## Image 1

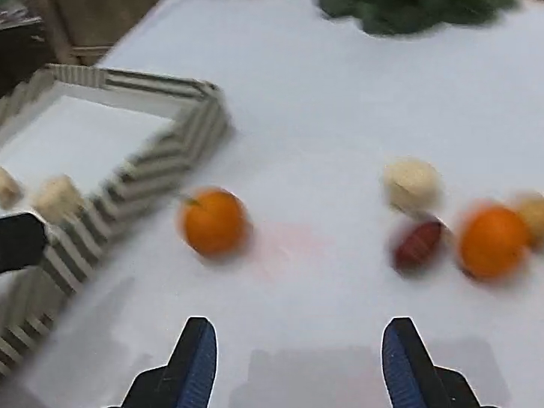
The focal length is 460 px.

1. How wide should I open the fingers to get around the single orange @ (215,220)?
0.03 meters
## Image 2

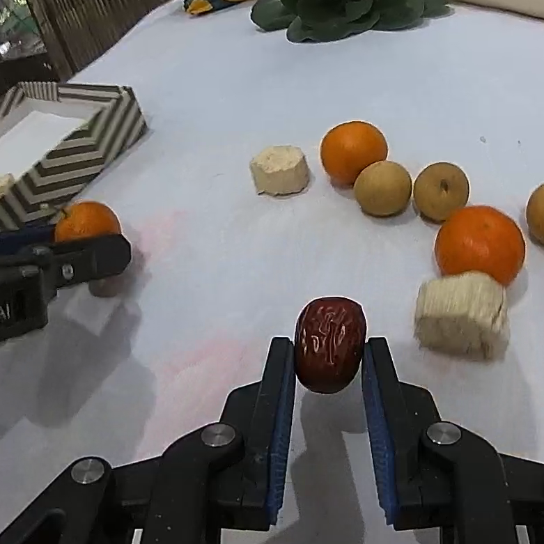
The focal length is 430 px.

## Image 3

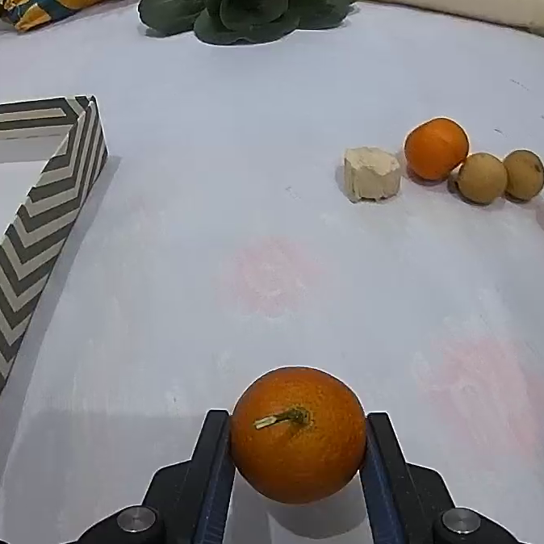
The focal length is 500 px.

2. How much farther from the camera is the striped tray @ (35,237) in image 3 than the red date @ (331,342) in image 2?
0.05 meters
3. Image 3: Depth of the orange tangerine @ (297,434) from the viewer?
0.10 meters
